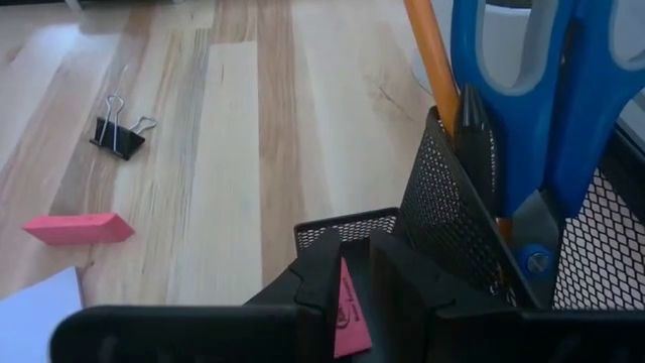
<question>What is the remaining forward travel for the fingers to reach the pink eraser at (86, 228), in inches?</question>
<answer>2.4 in or so.</answer>
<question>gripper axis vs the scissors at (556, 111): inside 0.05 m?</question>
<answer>no</answer>
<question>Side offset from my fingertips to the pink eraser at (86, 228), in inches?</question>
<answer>Something like 5.5 in to the left.</answer>
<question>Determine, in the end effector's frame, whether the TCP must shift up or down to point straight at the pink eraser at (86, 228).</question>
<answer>Go down.</answer>
